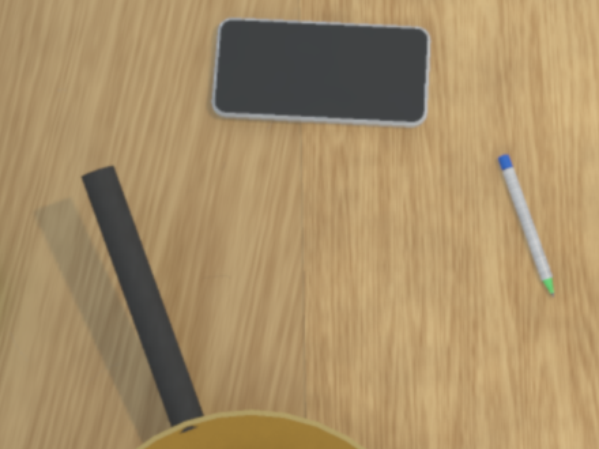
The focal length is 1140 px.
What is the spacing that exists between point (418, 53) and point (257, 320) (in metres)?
0.214

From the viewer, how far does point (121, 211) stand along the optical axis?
71.1 centimetres

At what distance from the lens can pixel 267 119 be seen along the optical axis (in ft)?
2.570

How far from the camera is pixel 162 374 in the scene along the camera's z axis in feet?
2.323

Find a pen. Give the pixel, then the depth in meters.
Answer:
(526, 222), 0.758 meters

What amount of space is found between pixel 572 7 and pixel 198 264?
1.036 ft

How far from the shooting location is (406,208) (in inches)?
30.37

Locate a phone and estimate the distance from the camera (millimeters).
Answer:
[321,72], 784 millimeters

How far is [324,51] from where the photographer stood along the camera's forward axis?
787mm

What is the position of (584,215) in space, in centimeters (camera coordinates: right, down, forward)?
(19.2, -0.6, 76.5)

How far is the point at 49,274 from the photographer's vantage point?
2.549 feet

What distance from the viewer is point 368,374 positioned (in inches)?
29.59

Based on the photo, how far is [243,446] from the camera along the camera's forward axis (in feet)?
2.409

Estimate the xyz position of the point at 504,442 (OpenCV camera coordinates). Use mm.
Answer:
(133, 142, 739)

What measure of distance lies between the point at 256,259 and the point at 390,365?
11.5 centimetres
